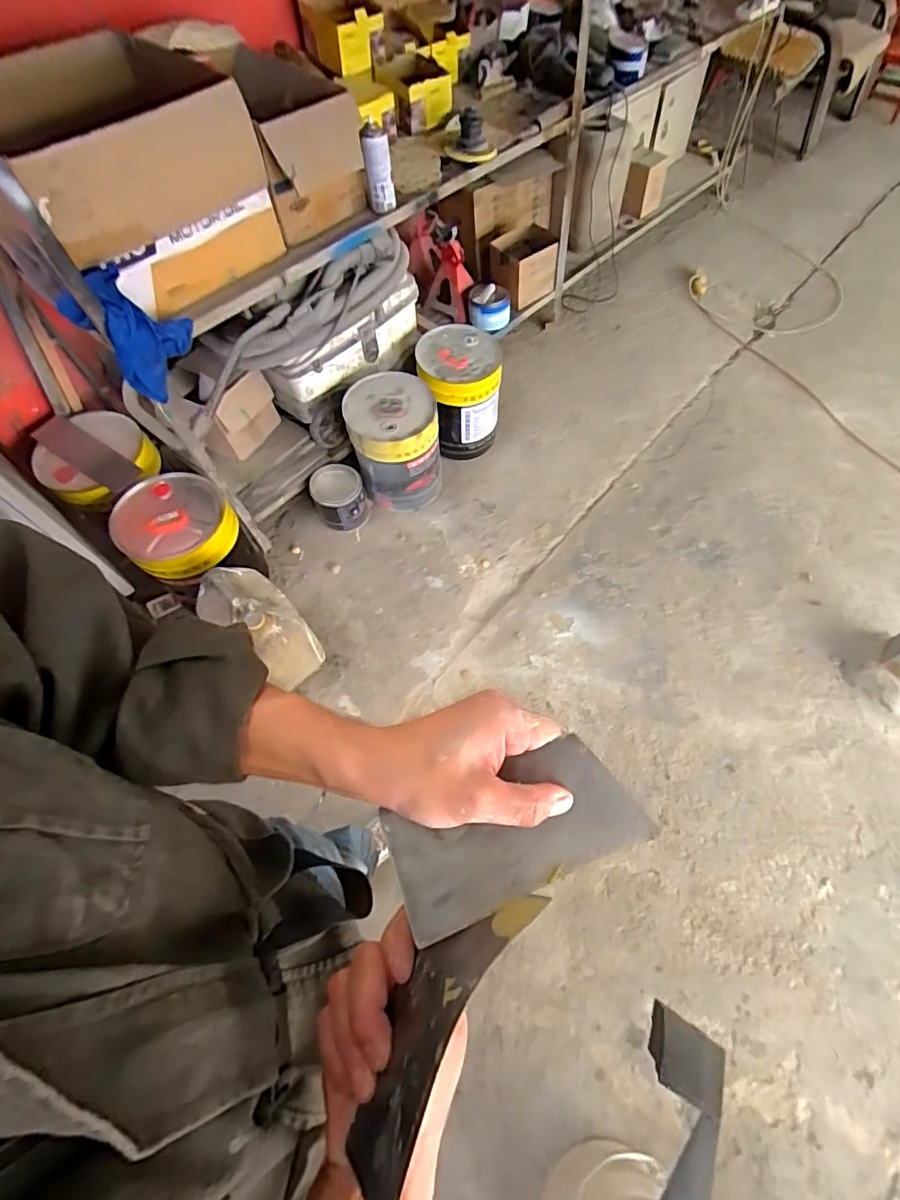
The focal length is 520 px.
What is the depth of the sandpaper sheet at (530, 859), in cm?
29.3
